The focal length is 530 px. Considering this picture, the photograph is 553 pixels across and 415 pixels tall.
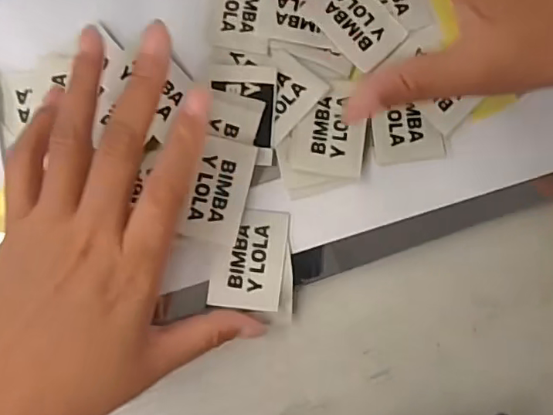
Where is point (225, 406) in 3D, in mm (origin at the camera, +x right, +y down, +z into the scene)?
(-27, 102, 273)

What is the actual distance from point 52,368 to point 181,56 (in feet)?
0.52

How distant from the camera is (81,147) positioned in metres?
0.22

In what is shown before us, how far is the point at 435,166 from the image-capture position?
27.1 centimetres

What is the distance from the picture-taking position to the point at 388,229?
0.27 m

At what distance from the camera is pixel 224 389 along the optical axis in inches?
10.77

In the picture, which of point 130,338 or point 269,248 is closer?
point 130,338

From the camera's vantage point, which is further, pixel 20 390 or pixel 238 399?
pixel 238 399

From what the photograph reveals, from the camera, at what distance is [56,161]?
0.709ft

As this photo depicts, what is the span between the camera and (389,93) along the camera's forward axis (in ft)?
0.71

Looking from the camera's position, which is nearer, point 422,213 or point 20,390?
point 20,390

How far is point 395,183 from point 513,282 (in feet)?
0.27

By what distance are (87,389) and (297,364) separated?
10.9cm

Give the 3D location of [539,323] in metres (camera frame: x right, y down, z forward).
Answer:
(0.137, 0.060, 0.285)

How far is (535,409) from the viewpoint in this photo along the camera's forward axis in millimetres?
278

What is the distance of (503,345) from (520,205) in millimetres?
73

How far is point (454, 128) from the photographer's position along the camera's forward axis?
27.0cm

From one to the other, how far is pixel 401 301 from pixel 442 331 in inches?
1.02

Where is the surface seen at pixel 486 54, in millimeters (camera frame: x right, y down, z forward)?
(80, -59, 205)

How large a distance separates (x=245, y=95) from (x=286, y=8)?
5.3cm

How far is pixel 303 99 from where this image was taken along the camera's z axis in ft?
0.86
